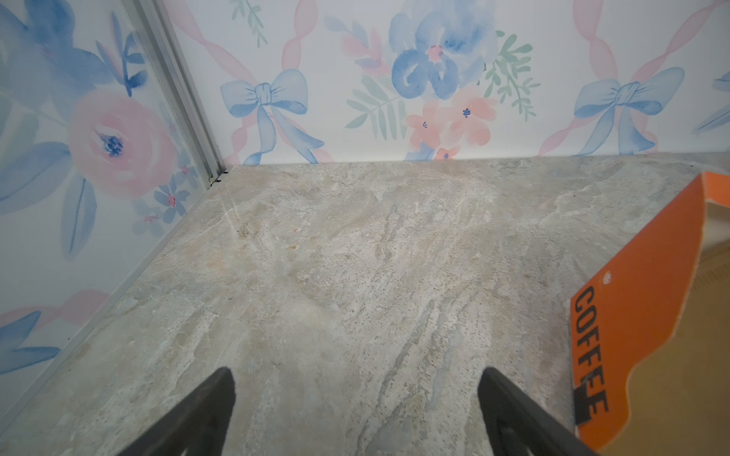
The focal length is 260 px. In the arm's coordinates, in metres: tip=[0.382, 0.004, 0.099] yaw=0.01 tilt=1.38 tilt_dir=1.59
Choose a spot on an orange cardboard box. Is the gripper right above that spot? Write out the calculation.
Orange cardboard box: at (650, 312)
Spot straight below the gripper: below the picture
Offset right in the picture ≈ 0.146 m
Offset up in the picture ≈ 0.033 m
Picture right, in the arm's axes = (cos(yaw), sin(yaw)) = (cos(0.01), sin(0.01)) = (1.000, 0.010)
Picture up, in the arm's axes = (-sin(yaw), cos(yaw)) = (-0.010, 1.000)
Move = offset right × picture right + offset up × picture up = 0.146 × (1.000, 0.010) + 0.033 × (-0.010, 1.000) = (0.146, 0.034) m
New position = tip + move = (0.382, 0.004) + (0.146, 0.034) = (0.528, 0.038) m
Length of the move = √(0.146² + 0.034²) = 0.150 m
Lined up (within 0.02 m)? 0.150 ≥ 0.02, so no
